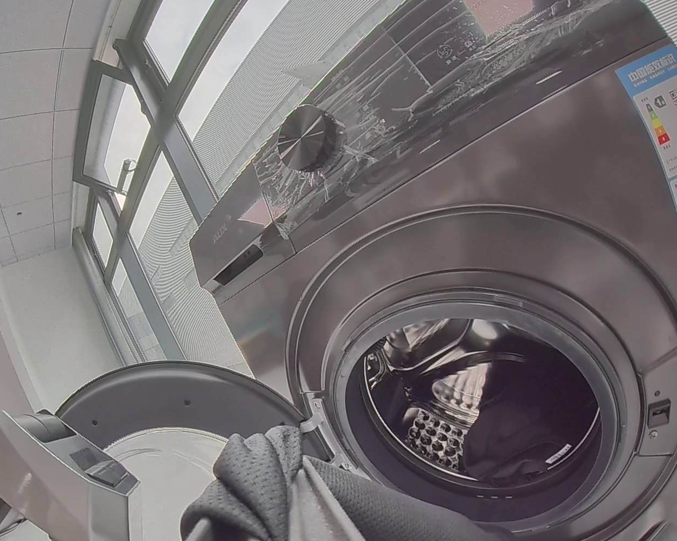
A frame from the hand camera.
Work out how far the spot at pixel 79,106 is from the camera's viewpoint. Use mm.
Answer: 1543 mm.
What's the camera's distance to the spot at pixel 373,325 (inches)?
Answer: 11.0 in.
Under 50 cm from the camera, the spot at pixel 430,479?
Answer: Yes.
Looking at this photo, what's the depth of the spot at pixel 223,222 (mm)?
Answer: 346 mm.
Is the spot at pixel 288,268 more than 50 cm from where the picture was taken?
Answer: No.
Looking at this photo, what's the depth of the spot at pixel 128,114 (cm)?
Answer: 166.5 cm.
